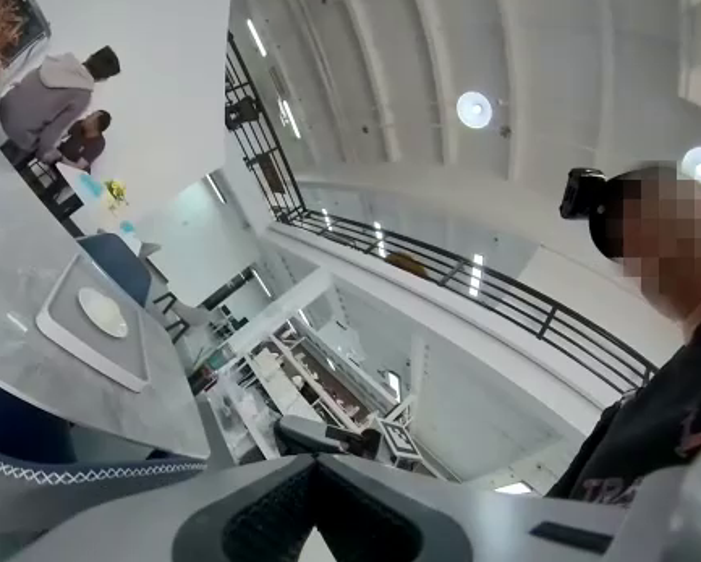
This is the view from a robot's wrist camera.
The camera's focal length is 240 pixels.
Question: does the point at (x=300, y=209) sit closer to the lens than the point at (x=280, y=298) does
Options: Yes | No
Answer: No

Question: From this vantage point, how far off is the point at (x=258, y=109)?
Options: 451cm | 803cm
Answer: 451cm

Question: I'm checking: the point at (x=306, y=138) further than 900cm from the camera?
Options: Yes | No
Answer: No

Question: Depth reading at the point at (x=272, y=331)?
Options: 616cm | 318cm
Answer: 318cm

